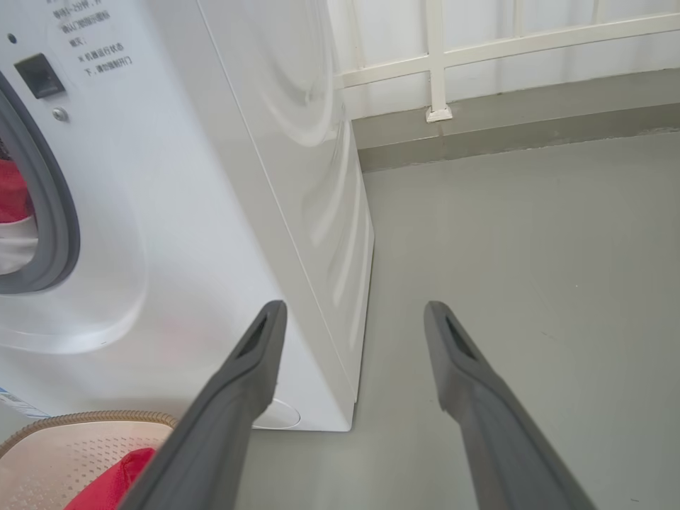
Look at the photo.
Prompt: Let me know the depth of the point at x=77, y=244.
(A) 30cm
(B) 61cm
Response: (A) 30cm

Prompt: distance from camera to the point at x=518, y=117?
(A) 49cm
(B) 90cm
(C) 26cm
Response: (B) 90cm

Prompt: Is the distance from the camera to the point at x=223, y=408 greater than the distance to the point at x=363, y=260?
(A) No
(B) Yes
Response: (A) No

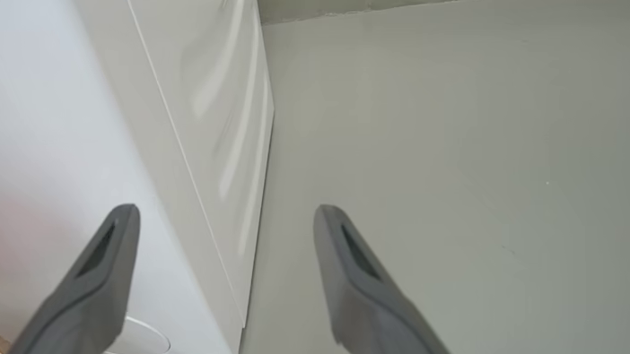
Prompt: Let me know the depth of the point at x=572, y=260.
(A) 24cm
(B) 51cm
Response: (B) 51cm

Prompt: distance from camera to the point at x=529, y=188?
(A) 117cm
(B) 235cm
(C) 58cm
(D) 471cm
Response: (C) 58cm

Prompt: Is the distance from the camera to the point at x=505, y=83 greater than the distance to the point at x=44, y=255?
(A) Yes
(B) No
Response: (A) Yes

